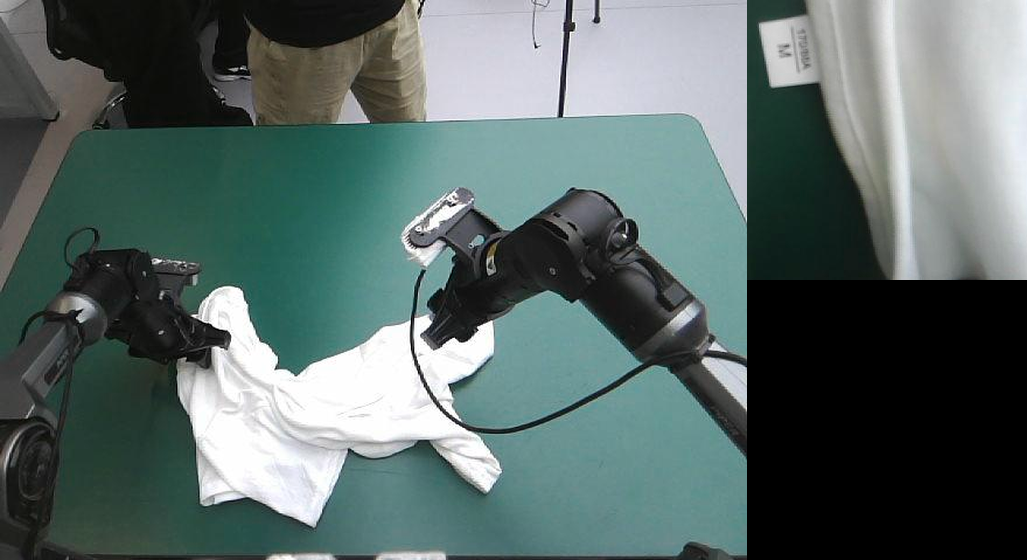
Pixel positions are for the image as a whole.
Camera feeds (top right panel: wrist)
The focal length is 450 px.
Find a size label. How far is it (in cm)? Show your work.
Pixel: (787, 54)
Opposite edges: (764, 57), (811, 48)
Apparent span = sqrt((811 - 764)^2 + (57 - 48)^2) = 48 px
Actual span: about 1.1 cm
Distance = focal length * actual span / apparent span = 450 * 1.1 / 48 = 10.3 cm
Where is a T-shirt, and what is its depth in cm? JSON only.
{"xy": [1004, 164], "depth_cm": 10.6}
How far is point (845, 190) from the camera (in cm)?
11.6
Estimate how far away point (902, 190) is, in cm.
10.5
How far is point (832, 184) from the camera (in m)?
0.12
